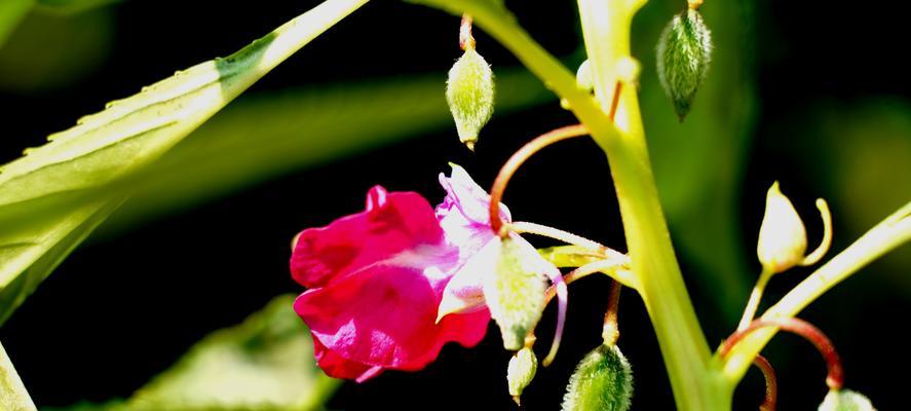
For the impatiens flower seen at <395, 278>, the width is 4 cm.
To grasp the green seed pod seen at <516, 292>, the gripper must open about 1 cm.
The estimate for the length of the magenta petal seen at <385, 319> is 3 cm.
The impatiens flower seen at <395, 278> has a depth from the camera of 31 cm.
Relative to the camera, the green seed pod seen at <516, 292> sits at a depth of 28 cm.
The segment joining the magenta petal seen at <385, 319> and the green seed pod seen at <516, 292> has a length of 4 cm.
